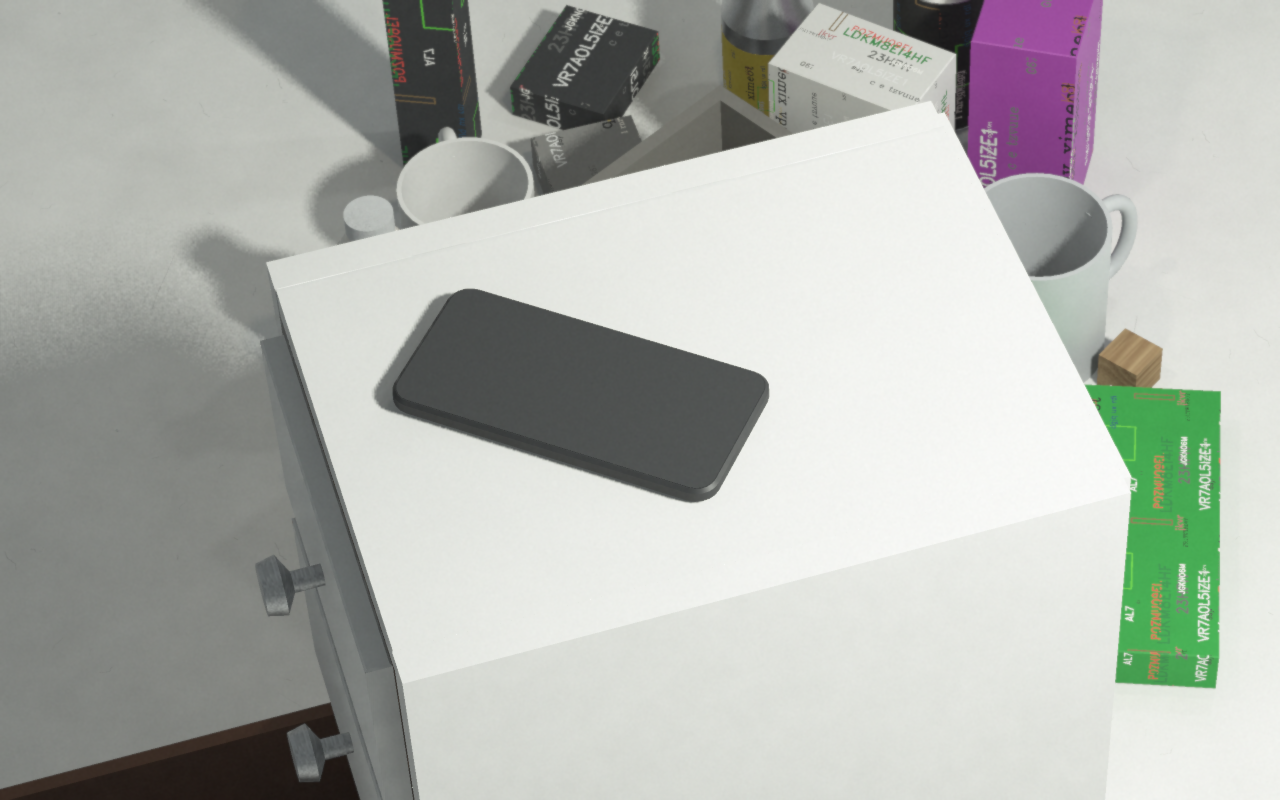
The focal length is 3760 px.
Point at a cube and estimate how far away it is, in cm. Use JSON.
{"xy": [1130, 362], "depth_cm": 229.7}
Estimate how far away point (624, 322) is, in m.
1.67
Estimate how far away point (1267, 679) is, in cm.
216.8
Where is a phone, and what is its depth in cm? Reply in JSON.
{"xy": [582, 394], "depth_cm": 162.9}
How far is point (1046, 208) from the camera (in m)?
2.32
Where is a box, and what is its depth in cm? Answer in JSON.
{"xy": [584, 70], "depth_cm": 249.0}
